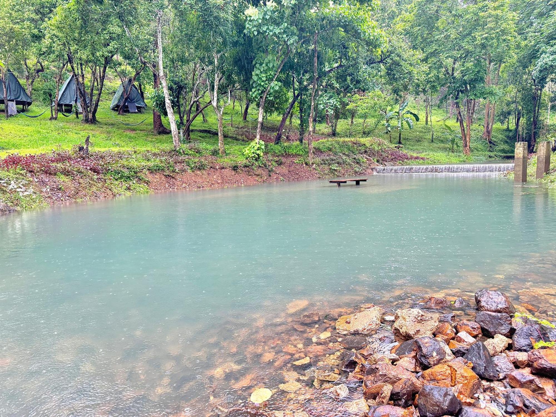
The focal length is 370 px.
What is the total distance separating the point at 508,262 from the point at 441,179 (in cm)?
1680

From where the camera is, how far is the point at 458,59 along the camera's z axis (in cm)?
2931

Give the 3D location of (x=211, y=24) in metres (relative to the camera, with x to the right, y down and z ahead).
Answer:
(-3.35, -9.23, 18.67)

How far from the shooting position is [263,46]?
21.4m

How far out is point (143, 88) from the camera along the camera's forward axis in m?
38.7

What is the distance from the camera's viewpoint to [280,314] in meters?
4.31

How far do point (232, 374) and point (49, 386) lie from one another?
60.0 inches

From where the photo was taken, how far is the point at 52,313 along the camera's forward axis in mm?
4594

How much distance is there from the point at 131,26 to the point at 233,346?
73.1 ft

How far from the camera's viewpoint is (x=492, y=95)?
28969 mm

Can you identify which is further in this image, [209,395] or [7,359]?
[7,359]

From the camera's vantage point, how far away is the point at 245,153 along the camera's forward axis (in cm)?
2227

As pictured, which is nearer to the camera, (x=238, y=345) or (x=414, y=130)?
(x=238, y=345)

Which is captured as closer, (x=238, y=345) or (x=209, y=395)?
(x=209, y=395)

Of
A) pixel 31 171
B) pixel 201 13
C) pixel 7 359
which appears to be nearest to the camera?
pixel 7 359

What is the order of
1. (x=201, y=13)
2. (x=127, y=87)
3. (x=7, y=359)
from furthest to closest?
(x=127, y=87) → (x=201, y=13) → (x=7, y=359)

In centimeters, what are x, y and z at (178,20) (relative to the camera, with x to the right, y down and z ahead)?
(-549, -1038, 2056)

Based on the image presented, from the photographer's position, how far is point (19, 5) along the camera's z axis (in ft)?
83.7

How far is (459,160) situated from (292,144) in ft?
50.1

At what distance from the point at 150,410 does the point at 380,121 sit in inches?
1430

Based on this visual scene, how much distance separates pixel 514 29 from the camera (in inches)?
1109

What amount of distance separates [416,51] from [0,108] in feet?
107

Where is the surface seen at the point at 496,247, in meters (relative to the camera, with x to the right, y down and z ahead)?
(3.99, 0.70, 6.78)
